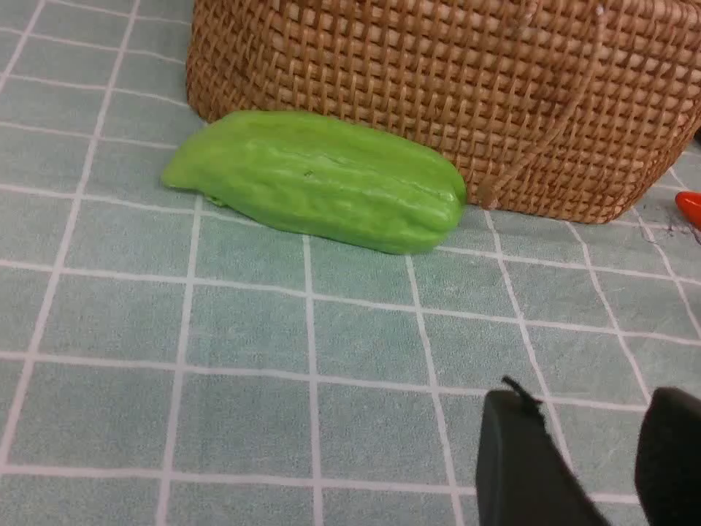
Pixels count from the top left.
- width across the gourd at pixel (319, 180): 2 inches.
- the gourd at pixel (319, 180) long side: 5 inches.
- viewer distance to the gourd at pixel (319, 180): 10 inches.
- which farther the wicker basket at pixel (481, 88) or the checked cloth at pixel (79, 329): The wicker basket.
